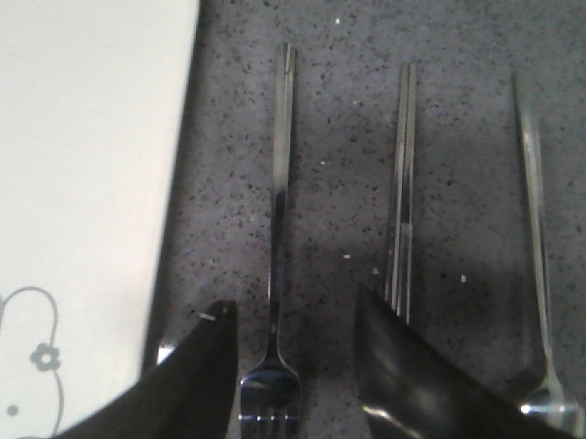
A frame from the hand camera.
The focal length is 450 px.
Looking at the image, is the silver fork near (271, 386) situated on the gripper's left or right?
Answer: My answer: left.
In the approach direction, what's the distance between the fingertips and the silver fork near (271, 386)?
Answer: Approx. 0.048 meters.
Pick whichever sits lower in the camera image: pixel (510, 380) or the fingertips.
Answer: In the camera image, pixel (510, 380) appears lower than the fingertips.
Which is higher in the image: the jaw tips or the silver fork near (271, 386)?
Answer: In the image, the jaw tips appear higher than the silver fork near (271, 386).
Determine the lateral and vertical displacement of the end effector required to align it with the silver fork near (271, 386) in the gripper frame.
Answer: The gripper should go 0.011 meters left and 0.060 meters down.
